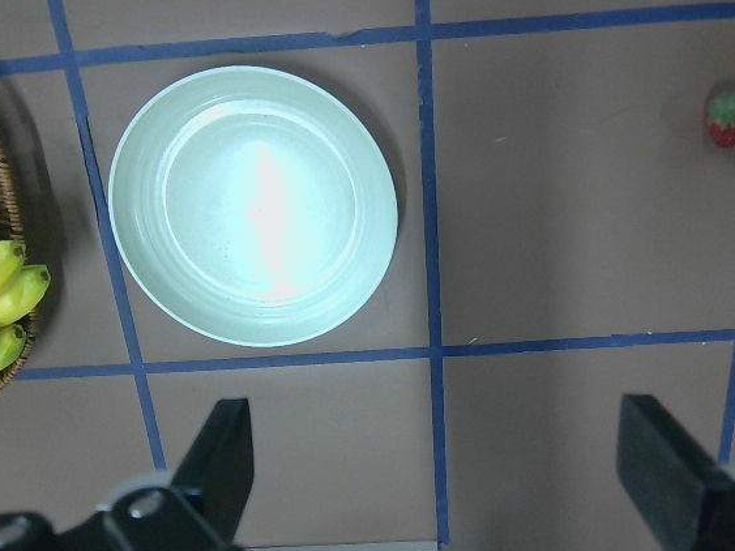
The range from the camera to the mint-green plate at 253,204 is four hundred thirty-six millimetres.
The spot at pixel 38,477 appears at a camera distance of five hundred forty-two millimetres.
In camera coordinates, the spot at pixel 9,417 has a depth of five hundred twenty millimetres.
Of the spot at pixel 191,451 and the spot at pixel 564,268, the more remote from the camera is the spot at pixel 564,268.
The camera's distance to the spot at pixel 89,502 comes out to five hundred fifty millimetres.
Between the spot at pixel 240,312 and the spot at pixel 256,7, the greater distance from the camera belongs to the spot at pixel 240,312.
